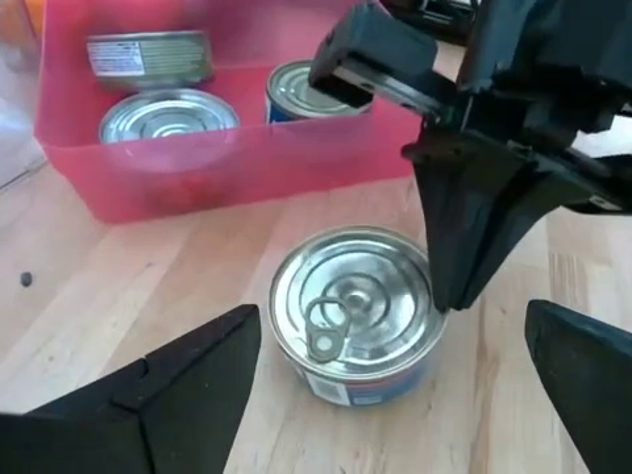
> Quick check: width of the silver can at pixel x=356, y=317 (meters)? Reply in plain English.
The silver can at pixel x=356, y=317 is approximately 0.074 meters in width.
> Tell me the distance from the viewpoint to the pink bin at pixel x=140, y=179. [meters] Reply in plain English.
The camera is separated from the pink bin at pixel x=140, y=179 by 0.240 meters.
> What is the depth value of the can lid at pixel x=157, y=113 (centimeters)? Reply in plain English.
The camera sees the can lid at pixel x=157, y=113 at a depth of 28.1 centimeters.
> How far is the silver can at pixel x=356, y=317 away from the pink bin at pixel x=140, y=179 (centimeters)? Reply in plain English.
From the silver can at pixel x=356, y=317 to the pink bin at pixel x=140, y=179 it is 14.7 centimeters.
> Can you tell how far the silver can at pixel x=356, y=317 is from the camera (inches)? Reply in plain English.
Relative to the camera, the silver can at pixel x=356, y=317 sits at a depth of 7.8 inches.
